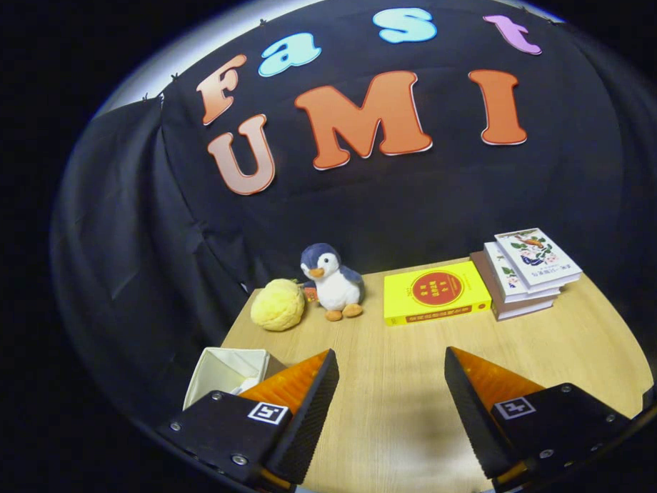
Give the 3D distance separating the wooden table @ (394, 413) and the penguin plush @ (333, 281). Give it in inches. Use a full sentence.

The vector from the wooden table @ (394, 413) to the penguin plush @ (333, 281) has a length of 15.1 inches.

How much distance separates the camera from the yellow book @ (435, 295) in inches? Use a full sentence.

The yellow book @ (435, 295) lies at roughly 19.7 inches from the camera.

How far apart, point to point, are the point at (365, 113) and the yellow book @ (435, 295) in inches? Use a full sentence.

The straight-line distance between the point at (365, 113) and the yellow book @ (435, 295) is 22.9 inches.

Let me know whether the yellow fluffy ball @ (278, 304) is farther from the camera than 35 inches.

no

Please tell me the depth of the penguin plush @ (333, 281) as seen from the camera. Give it in inches. Use a full sentence.

The range from the camera to the penguin plush @ (333, 281) is 23.2 inches.

Can you tell how far the wooden table @ (394, 413) is from the camera in inches? Use a full sentence.

Relative to the camera, the wooden table @ (394, 413) sits at a depth of 12.2 inches.

Distance from the point at (221, 256) to the yellow fluffy ball @ (278, 304) in inches? Use a full sentence.

The point at (221, 256) lies at a distance from the yellow fluffy ball @ (278, 304) of about 23.9 inches.

